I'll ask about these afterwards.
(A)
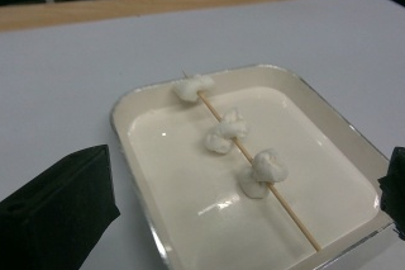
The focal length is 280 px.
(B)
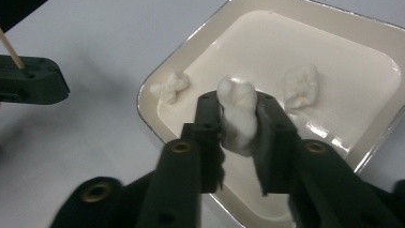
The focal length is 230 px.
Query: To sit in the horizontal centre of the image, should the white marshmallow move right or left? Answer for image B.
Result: left
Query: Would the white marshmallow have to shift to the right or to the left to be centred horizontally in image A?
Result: left
